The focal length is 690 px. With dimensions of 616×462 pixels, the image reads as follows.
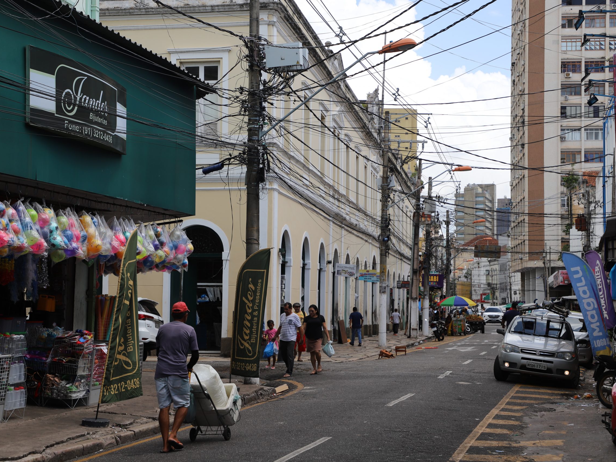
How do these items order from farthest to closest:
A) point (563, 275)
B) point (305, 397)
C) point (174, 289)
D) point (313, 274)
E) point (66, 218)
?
point (563, 275) > point (313, 274) > point (174, 289) > point (305, 397) > point (66, 218)

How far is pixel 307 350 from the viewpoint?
19.4 meters

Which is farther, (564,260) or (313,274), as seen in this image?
(313,274)

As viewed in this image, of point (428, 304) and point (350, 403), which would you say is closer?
point (350, 403)

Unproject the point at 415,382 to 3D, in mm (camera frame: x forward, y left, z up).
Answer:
(16310, -2529, -3555)

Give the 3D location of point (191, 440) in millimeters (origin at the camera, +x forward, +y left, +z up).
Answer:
(9444, 1585, -2851)

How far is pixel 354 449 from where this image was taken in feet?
28.2

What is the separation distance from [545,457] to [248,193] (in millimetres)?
9506

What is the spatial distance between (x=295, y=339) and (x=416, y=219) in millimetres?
23485

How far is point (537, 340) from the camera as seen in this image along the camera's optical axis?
55.8 ft

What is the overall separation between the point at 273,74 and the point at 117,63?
5017mm

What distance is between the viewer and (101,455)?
8769mm

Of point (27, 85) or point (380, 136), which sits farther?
point (380, 136)

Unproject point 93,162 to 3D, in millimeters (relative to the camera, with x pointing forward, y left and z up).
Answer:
(12458, 3863, 1233)

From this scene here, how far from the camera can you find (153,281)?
2429 cm

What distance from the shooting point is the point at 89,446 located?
29.3 ft

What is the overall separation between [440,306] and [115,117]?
4741 cm

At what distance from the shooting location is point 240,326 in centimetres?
1459

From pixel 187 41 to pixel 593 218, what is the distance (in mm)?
28459

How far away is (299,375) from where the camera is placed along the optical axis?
18.6 meters

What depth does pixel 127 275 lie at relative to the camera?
10.5 m

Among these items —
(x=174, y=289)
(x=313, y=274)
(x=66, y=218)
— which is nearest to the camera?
(x=66, y=218)

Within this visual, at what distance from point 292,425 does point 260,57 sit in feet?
30.9
